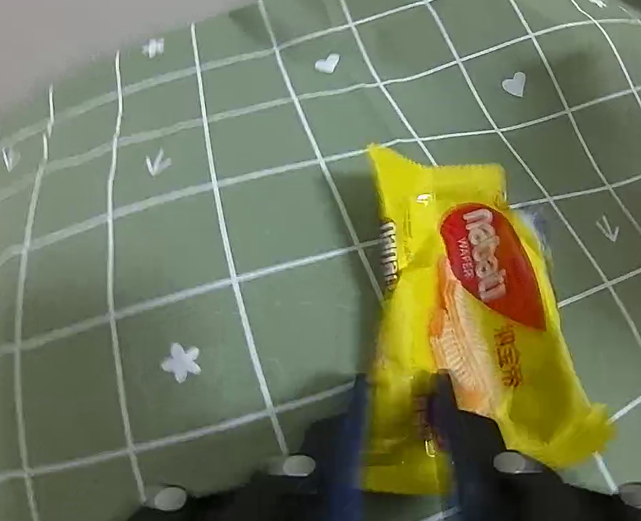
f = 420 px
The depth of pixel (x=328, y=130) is 19.1 cm.
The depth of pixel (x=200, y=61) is 21.8 cm.
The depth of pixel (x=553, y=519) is 5.2 cm.
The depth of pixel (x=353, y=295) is 14.4 cm.
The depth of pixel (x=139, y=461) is 11.3 cm.
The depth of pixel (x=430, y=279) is 13.4 cm.
